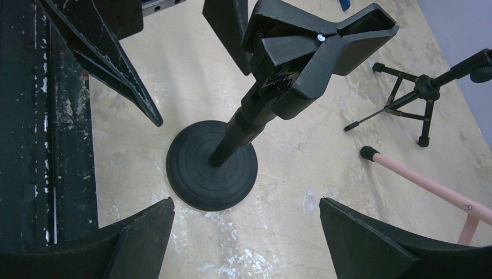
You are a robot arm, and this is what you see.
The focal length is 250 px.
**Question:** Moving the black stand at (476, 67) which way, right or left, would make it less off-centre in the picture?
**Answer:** left

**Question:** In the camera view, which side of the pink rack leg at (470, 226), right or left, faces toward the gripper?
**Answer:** left

